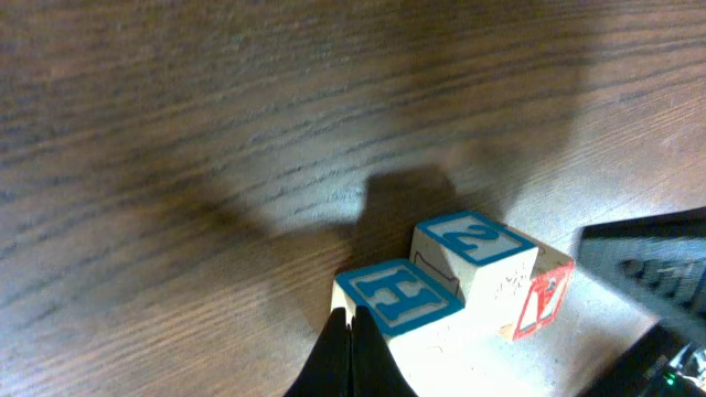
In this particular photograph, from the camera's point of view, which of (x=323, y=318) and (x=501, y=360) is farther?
(x=501, y=360)

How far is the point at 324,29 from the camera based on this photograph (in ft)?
0.276

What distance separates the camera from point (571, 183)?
17.4 cm

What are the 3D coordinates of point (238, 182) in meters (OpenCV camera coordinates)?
(-0.028, -0.004, 0.087)

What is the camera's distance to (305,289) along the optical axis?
0.364 ft

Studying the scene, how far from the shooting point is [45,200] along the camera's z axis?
6.8 centimetres

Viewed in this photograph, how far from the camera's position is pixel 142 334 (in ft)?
0.292

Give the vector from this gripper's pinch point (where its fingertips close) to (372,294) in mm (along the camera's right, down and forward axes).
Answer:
(6, -5, 12)

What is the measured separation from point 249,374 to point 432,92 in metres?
0.104

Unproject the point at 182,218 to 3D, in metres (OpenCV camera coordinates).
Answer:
(-0.040, 0.005, 0.083)

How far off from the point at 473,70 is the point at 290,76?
6.1cm

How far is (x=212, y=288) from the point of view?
0.309 feet

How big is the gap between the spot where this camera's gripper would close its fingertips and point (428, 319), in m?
0.022

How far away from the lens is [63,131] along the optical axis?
66mm

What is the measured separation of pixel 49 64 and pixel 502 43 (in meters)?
0.118

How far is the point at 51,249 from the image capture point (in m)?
0.072

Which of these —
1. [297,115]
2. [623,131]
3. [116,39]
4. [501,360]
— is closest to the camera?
[116,39]

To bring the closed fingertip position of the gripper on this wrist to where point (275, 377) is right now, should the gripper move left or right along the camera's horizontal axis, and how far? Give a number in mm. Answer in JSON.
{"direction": "left", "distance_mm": 25}

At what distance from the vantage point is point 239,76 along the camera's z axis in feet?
0.257

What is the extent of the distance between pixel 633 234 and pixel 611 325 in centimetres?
24.9

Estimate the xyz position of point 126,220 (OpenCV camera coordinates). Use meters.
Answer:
(-0.050, 0.004, 0.077)

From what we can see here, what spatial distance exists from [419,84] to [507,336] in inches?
3.82

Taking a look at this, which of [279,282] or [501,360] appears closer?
[279,282]

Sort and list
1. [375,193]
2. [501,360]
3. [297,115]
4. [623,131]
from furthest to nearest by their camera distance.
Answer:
1. [501,360]
2. [623,131]
3. [375,193]
4. [297,115]

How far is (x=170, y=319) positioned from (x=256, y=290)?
0.023 metres

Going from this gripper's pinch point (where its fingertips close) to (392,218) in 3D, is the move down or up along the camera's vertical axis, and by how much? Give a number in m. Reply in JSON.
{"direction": "up", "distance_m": 0.027}

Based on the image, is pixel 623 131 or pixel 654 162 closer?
pixel 623 131
